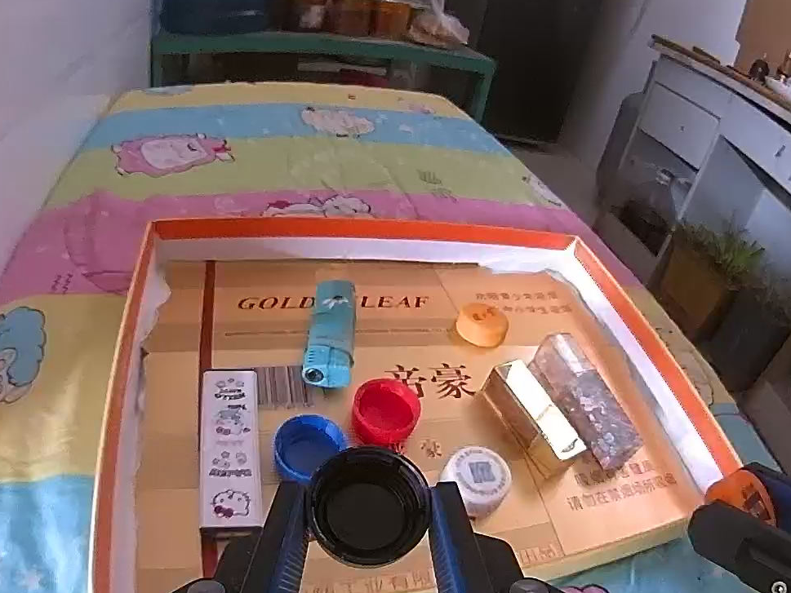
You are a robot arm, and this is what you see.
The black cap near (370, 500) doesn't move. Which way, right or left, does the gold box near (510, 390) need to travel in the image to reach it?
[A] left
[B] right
A
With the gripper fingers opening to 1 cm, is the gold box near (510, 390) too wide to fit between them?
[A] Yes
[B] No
A
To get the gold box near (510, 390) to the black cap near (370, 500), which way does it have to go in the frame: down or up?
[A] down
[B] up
A
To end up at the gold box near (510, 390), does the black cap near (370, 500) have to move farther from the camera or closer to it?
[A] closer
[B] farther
B
